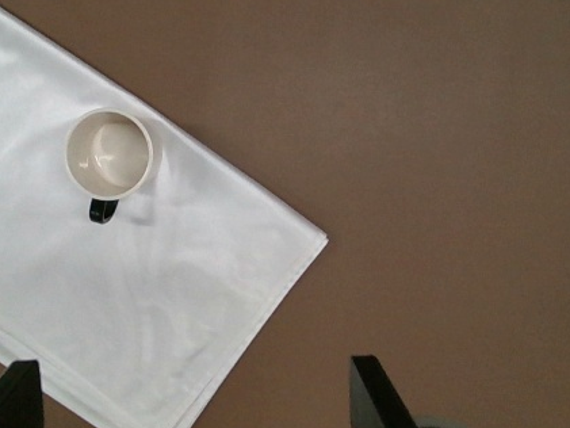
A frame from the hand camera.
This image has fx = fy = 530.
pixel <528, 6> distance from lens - 24 inches.
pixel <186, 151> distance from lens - 24 inches.
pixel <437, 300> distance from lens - 25 inches.
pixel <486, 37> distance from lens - 24 inches.
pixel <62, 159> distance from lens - 23 inches.
